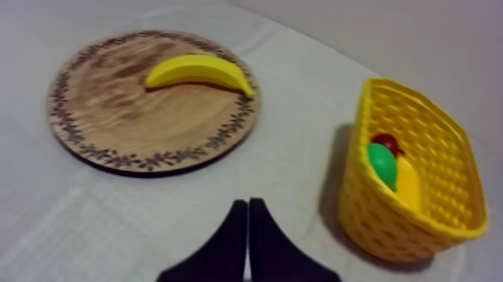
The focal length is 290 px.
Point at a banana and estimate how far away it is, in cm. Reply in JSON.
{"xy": [189, 67], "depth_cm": 38.0}
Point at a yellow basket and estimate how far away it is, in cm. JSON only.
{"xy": [402, 233], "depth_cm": 23.9}
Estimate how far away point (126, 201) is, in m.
0.26
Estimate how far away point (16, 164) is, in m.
0.24
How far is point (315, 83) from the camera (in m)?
0.49
